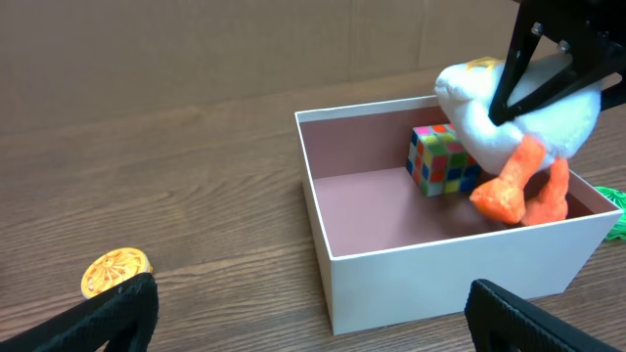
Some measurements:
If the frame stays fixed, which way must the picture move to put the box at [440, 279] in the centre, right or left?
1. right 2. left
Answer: 2. left
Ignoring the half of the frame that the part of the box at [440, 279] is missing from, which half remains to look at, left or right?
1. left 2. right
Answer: 2. right
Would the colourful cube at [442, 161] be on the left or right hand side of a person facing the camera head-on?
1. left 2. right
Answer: 1. left
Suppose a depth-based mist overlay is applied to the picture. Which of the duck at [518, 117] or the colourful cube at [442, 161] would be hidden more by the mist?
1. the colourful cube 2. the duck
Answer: 1. the colourful cube
